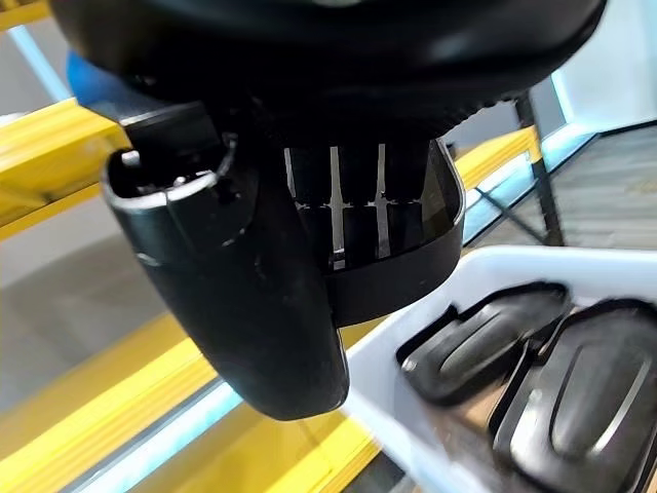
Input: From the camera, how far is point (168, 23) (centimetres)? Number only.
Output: 4
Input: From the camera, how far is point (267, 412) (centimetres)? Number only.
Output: 8
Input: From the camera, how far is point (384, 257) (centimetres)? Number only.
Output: 9
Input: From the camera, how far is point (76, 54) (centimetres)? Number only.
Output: 5
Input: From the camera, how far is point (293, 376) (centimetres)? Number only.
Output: 8
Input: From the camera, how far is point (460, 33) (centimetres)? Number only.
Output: 4
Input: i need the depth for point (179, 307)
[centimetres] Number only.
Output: 6
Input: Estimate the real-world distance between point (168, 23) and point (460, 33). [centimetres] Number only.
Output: 4
